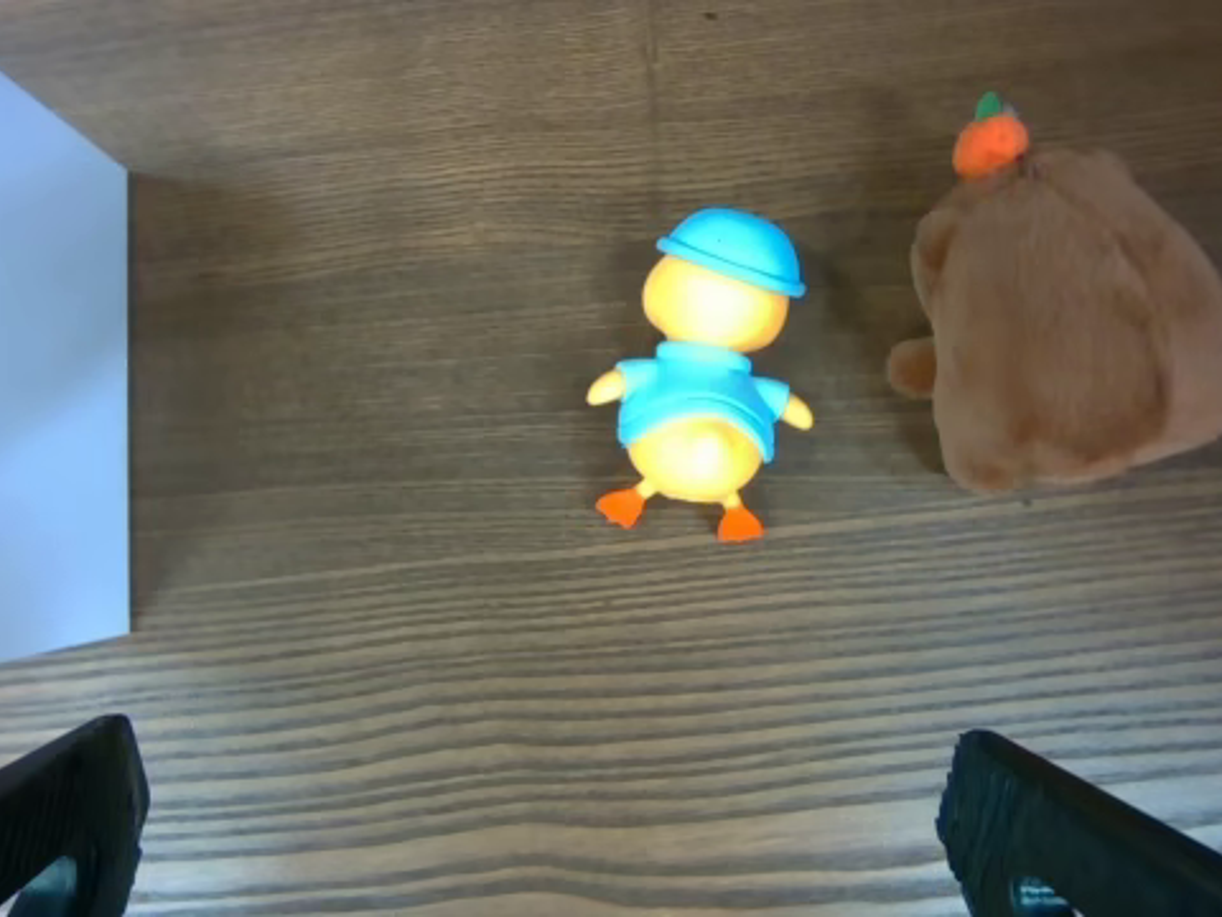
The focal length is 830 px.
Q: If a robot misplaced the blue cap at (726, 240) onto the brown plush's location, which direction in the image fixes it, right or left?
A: left
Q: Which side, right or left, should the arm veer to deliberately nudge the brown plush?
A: right
